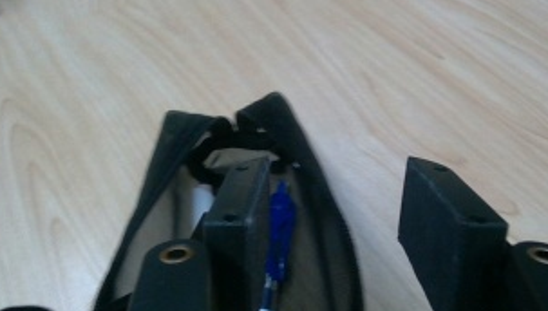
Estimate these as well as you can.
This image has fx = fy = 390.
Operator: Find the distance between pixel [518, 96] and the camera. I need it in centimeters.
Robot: ~26.7 cm.
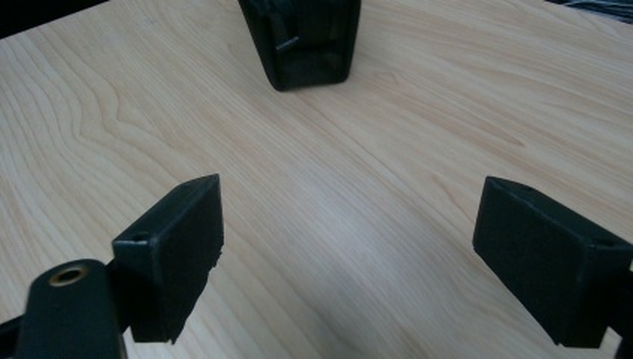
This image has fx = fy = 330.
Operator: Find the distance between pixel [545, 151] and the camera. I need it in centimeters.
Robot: ~19.1 cm.
